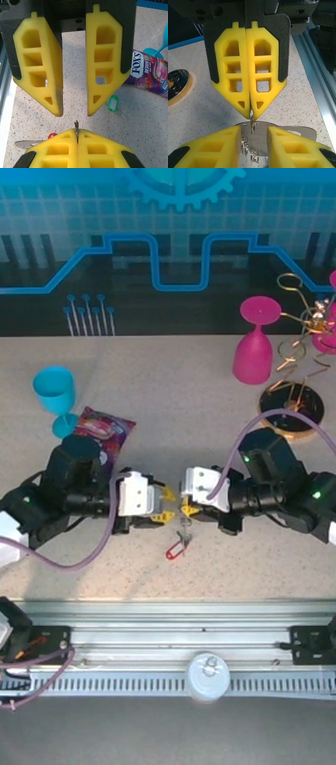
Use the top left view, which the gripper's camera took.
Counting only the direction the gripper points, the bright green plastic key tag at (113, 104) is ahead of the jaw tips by 21.3 cm.
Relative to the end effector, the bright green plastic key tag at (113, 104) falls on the right.
